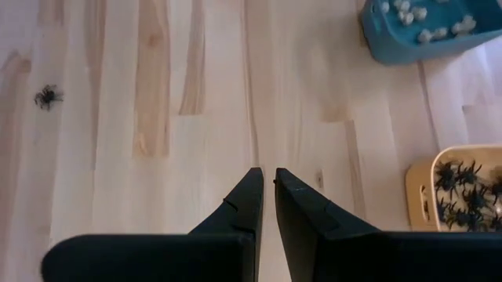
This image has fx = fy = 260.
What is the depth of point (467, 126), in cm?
29.8
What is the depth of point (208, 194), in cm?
28.7
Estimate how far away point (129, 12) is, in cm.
33.3
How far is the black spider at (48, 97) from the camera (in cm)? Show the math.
Actual size ≈ 2.5 cm
Edges: (38, 105), (55, 92)
Size in pixels = sqrt((55 - 38)^2 + (105 - 92)^2) = 21 px
Depth = focal length * actual size / size in pixels = 260 * 2.5 / 21 = 31.0 cm
